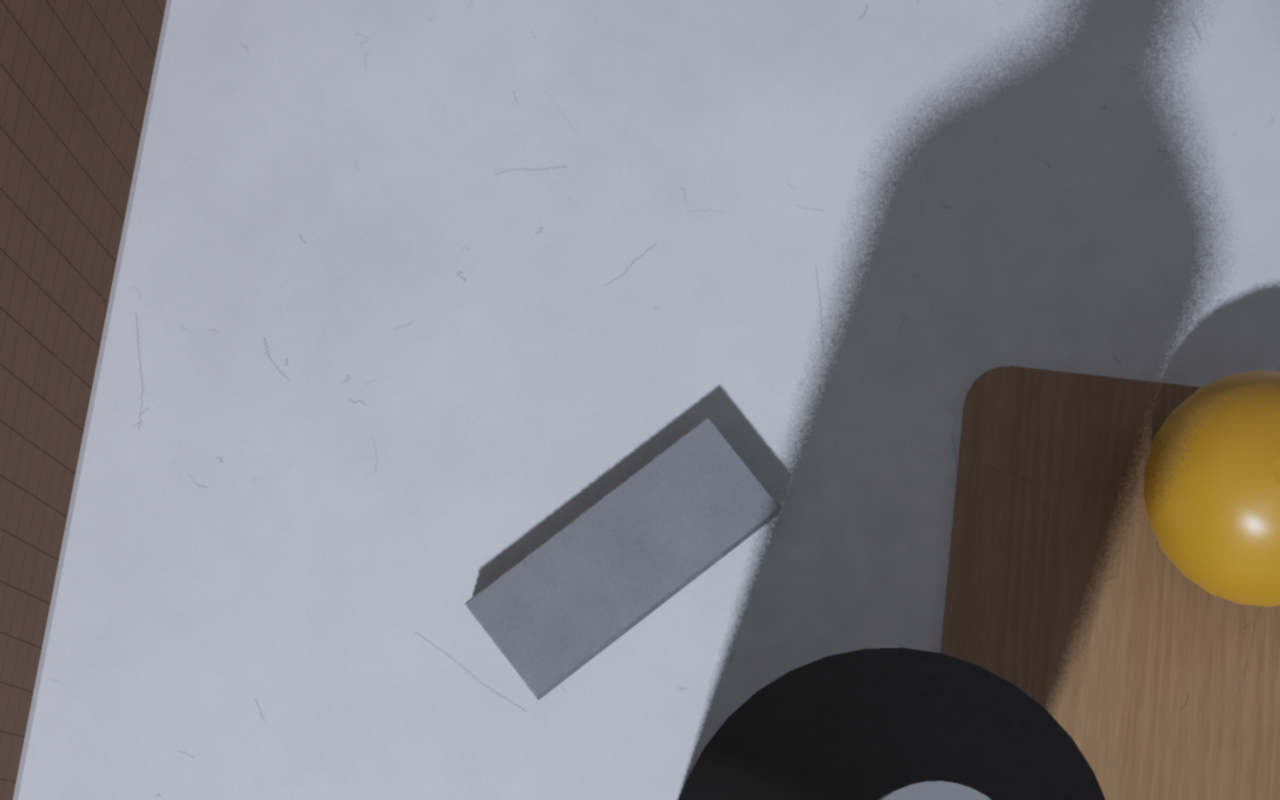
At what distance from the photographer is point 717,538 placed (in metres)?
0.737

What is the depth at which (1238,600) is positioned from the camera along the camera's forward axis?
718 millimetres

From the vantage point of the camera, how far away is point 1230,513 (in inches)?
27.47

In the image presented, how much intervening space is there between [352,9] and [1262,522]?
1.002 ft

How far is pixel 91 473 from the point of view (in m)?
0.758

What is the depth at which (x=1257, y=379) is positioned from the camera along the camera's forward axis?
71.4cm

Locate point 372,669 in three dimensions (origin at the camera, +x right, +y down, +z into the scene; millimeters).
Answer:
(-76, 77, 747)

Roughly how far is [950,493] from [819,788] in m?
0.295

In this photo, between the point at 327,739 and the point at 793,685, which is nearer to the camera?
the point at 793,685

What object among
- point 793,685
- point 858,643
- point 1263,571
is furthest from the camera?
point 858,643

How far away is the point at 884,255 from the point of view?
0.769 metres

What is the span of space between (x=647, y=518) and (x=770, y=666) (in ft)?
0.184

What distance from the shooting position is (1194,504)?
2.307 ft

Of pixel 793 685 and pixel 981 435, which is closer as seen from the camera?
pixel 793 685

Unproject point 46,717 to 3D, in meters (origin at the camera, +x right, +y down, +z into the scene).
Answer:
(-0.169, 0.090, 0.745)

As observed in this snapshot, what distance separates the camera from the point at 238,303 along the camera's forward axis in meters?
0.767

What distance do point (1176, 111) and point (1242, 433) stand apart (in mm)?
122

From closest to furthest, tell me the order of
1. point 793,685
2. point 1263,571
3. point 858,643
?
point 793,685, point 1263,571, point 858,643

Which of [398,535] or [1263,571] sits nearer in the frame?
[1263,571]

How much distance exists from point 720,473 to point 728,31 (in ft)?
0.450

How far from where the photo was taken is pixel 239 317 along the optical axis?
766 mm

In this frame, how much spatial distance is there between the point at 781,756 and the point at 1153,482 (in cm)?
26.2

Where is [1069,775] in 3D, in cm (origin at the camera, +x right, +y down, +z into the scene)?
(8.2, 7.1, 49.8)
